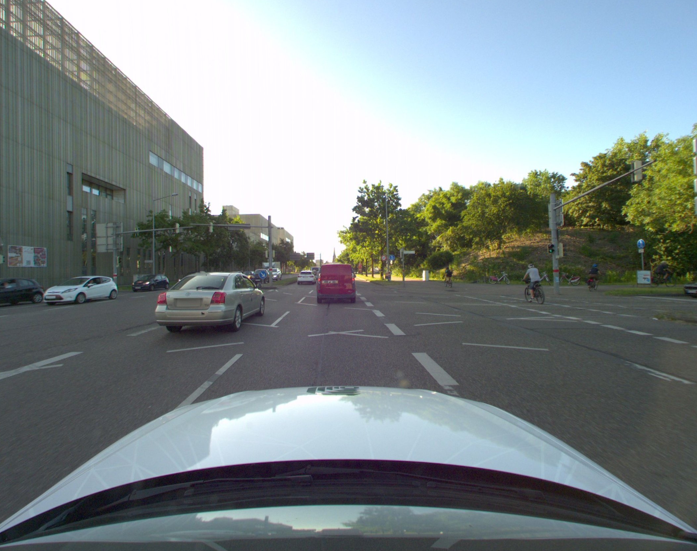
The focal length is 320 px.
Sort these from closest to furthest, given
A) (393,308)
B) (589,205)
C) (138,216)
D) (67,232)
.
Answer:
(393,308), (67,232), (589,205), (138,216)

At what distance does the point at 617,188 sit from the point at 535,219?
319 inches

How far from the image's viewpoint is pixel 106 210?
3584cm

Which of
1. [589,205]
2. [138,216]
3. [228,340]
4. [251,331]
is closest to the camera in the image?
[228,340]

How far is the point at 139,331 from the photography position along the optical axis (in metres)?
7.61

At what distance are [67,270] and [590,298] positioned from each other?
4255 cm

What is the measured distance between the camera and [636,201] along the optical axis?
22.8m

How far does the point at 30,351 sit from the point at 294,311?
7102 millimetres

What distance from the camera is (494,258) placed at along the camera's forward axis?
1345 inches

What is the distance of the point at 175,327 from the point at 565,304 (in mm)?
14098

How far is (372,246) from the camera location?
137 feet

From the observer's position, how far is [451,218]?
2053 inches

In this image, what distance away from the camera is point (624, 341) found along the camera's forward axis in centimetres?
648

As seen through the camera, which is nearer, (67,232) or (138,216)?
(67,232)

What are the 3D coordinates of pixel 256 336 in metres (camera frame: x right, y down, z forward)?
(-2.07, 1.33, 7.08)

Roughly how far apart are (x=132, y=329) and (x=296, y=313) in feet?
15.5

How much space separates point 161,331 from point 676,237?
125 ft

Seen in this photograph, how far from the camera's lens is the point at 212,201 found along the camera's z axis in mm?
48597

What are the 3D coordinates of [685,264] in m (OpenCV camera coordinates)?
(26.67, -0.93, 27.15)

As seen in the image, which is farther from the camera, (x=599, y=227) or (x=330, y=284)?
(x=599, y=227)

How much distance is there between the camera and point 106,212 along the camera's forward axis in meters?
35.9

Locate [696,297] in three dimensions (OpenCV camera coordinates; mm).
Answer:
(16891, 1051, 16768)

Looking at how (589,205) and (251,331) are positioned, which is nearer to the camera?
(251,331)
